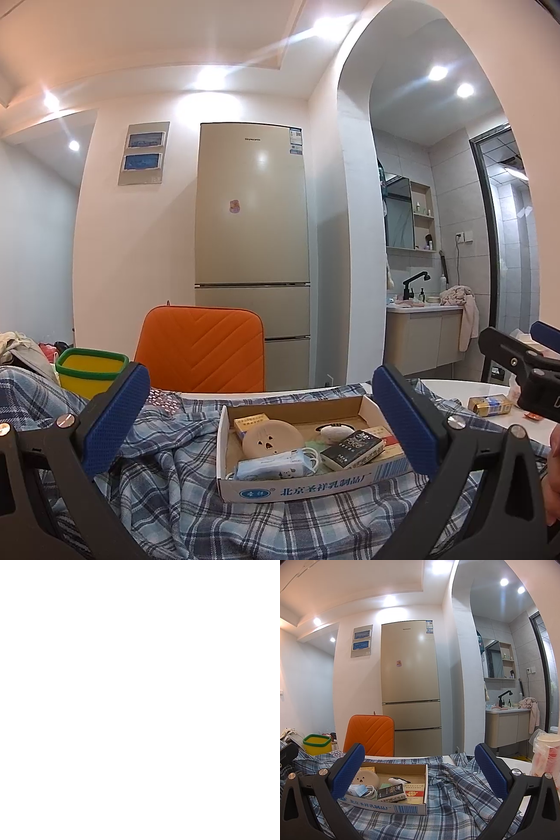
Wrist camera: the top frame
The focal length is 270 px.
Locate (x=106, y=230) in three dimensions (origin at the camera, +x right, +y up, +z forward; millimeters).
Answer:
(-1150, 338, 1470)

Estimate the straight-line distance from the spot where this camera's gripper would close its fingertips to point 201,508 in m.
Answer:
0.22

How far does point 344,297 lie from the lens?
1448mm

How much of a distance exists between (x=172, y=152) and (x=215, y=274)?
108.0 centimetres

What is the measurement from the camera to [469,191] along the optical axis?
1.70 meters

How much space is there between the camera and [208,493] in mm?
211

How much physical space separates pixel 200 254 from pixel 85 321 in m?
1.07

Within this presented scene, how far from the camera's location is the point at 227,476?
0.768 ft

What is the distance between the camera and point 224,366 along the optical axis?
595 mm

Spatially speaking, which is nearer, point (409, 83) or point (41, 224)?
point (409, 83)

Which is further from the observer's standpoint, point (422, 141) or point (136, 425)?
point (422, 141)

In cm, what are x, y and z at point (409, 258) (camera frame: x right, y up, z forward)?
(107.1, 17.6, 199.1)

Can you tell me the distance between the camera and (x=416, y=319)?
1458 millimetres

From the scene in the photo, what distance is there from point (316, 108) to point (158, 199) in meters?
1.33

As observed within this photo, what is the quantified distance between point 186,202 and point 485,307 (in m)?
2.32

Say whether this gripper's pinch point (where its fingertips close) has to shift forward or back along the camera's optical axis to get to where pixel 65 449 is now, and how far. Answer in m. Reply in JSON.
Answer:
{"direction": "back", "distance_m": 0.087}

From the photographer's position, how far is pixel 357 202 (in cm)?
140.3

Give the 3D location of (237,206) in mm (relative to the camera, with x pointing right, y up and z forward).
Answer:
(-189, 340, 1171)

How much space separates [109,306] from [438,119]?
293.3 cm

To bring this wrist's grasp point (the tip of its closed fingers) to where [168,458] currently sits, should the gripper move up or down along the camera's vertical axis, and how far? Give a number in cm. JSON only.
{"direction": "down", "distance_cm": 17.9}

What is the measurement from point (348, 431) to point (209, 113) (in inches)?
81.22

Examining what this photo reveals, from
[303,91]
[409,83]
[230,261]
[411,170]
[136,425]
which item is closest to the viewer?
[136,425]

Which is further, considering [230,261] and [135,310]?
[135,310]

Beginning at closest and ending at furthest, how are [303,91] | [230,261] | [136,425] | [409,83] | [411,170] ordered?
[136,425], [230,261], [409,83], [303,91], [411,170]

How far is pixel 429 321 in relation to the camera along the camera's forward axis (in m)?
1.49

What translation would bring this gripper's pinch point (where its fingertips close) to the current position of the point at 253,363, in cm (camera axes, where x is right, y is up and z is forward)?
(-4.7, -15.3, 45.5)

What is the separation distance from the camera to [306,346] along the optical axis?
1229 mm
